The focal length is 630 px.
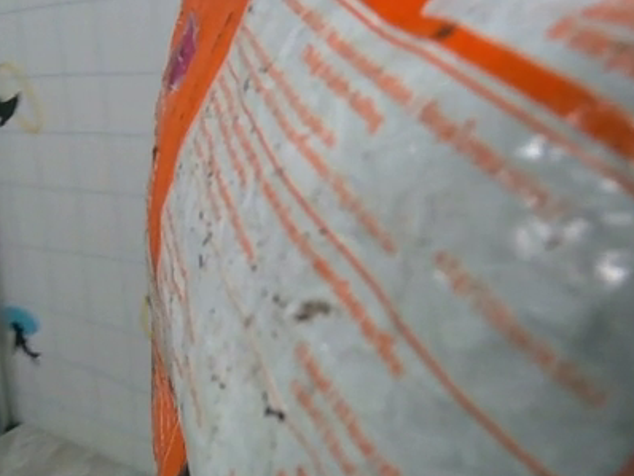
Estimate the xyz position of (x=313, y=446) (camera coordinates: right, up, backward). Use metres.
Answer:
(0.000, -0.021, -0.063)

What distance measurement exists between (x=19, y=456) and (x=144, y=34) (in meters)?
0.597

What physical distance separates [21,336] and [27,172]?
258 millimetres

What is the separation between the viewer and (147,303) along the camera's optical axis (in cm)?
76.6

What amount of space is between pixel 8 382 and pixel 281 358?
1007mm

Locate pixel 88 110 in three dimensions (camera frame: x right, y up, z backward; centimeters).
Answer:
(-28.1, 15.7, -74.5)

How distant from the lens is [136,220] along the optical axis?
0.747 m

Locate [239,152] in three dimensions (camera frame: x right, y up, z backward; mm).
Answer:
(-10, 11, -80)

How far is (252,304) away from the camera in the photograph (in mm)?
72

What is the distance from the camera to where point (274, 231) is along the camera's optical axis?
0.072 m

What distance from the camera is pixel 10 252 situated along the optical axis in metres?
0.872

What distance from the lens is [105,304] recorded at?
801 millimetres

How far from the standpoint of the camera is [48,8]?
740mm

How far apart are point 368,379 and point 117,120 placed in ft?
2.383

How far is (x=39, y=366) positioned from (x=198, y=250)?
3.032 feet

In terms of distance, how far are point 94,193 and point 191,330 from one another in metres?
0.739

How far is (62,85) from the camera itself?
75.6 centimetres

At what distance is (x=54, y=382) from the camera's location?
2.905ft
